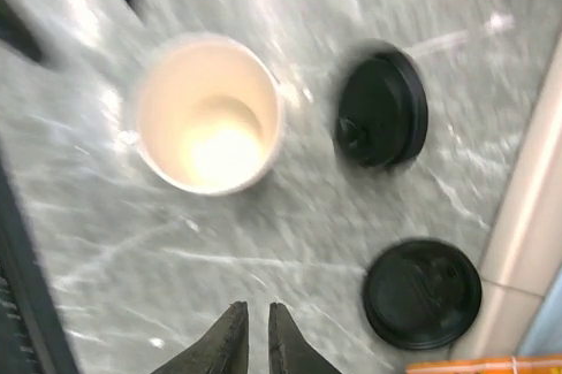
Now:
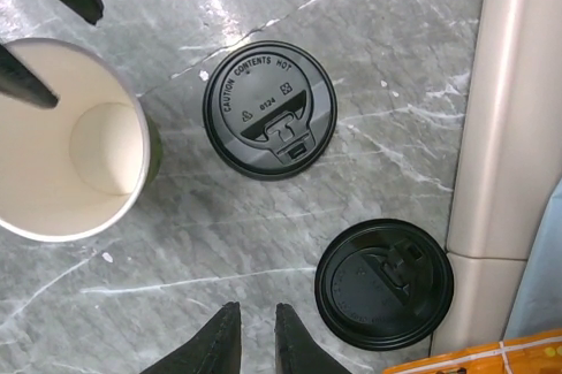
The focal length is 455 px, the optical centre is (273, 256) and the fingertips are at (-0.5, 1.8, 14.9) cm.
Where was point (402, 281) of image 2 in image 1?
[436, 294]
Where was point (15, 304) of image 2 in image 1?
[104, 249]
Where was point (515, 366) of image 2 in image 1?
out of view
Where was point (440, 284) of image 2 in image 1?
[467, 303]
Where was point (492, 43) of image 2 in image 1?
[546, 114]
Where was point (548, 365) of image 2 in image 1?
out of view
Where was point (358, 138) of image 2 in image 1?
[420, 168]
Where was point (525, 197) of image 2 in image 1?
[551, 245]
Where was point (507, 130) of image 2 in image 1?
[547, 185]
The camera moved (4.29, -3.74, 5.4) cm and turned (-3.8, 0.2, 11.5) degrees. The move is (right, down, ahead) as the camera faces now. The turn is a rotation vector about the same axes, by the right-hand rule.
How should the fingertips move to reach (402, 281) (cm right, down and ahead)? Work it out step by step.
In image 1: (436, 294)
Lens distortion: small
Corrected for the turn = (436, 294) rotated by (3.8, -0.2, -11.5) degrees = (435, 231)
Disparity in y = 231 - 281 = -50 px
Pixels from centre = 231 - 256 = -25 px
Depth = (focal length × move down - pixels from centre × move ahead) / disparity = (455 × (-3.74) - (-25) × 5.4) / (-50) = (-1701.7 - (-135)) / (-50) = -1566.7 / (-50) = 31.3 cm
Right of the camera = (x - centre x) × depth / focal length = (402 - 273) × 31.3 / 455 = 8.9 cm
Down from the camera = (y - centre y) × depth / focal length = (281 - 256) × 31.3 / 455 = 1.7 cm
Offset = (right, down, depth) - fingertips = (8.9, 1.7, 31.3) - (-0.5, 1.8, 14.9) = (9.4, -0.1, 16.4) cm
Between the fingers? no
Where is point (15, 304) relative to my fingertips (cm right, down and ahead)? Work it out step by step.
In image 1: (104, 249)
Lens distortion: small
Corrected for the turn = (104, 249) rotated by (3.8, -0.2, -11.5) degrees = (101, 253)
Disparity in x = 101 - 15 = 86 px
Pixels from centre = 101 - 273 = -172 px
Depth = (focal length × move right - pixels from centre × move ahead) / disparity = (455 × 4.29 - (-172) × 5.4) / 86 = (1951.95 - (-928.8)) / 86 = 2880.75 / 86 = 33.5 cm
Right of the camera ≈ -19.2 cm
Down from the camera ≈ 3.6 cm
Offset = (right, down, depth) - fingertips = (-19.2, 3.6, 33.5) - (-0.5, 1.8, 14.9) = (-18.7, 1.8, 18.6) cm
Between the fingers? no
